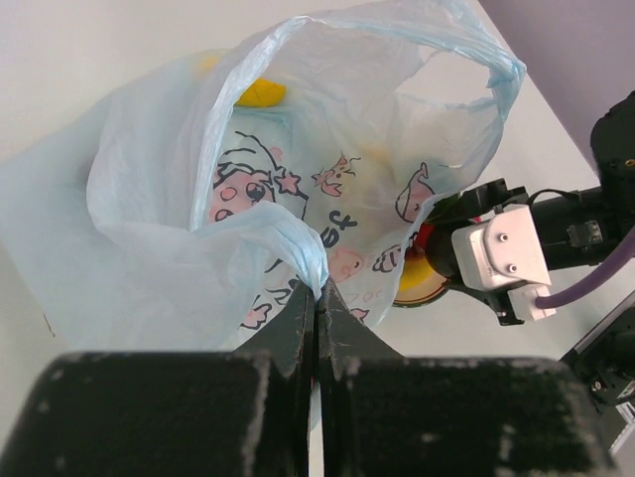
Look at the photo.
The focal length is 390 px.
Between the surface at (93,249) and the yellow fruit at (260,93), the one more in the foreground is the surface at (93,249).
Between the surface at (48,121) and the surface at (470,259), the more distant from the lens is the surface at (48,121).
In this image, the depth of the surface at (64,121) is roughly 0.380 m.
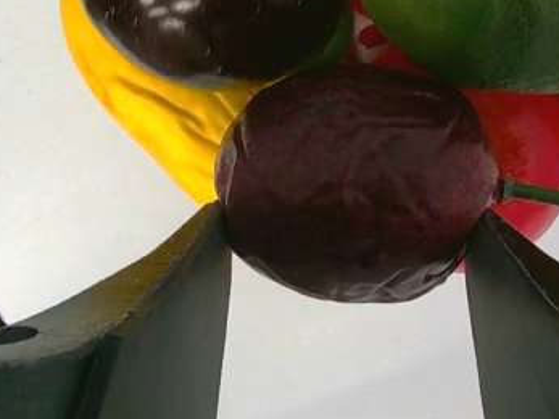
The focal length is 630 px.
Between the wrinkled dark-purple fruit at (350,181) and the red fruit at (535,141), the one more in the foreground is the wrinkled dark-purple fruit.
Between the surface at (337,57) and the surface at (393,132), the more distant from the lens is the surface at (337,57).
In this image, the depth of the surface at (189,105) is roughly 0.190 m.
